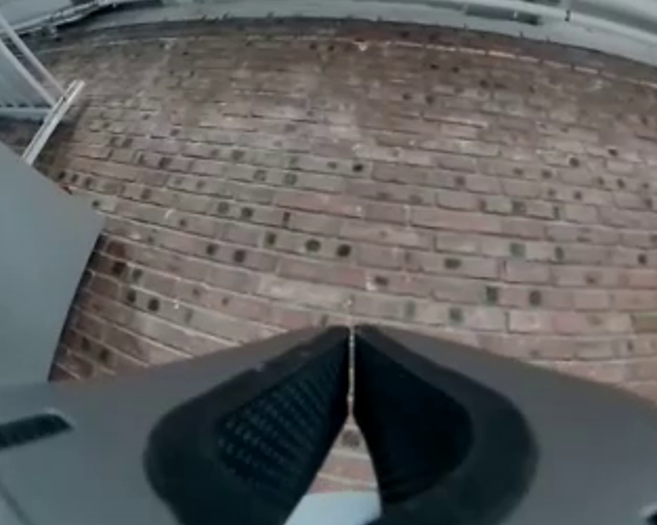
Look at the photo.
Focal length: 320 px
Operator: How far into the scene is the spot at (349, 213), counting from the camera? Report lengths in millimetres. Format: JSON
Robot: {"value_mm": 812}
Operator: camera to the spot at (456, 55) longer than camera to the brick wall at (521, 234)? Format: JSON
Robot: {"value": true}
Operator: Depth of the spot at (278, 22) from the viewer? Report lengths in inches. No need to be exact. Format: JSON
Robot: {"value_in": 42}
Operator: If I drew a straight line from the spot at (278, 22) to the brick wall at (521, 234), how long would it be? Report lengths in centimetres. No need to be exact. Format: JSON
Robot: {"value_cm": 124}
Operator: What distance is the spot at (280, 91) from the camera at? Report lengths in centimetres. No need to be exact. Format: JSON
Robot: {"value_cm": 95}
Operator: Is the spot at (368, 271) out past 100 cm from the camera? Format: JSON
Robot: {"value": false}
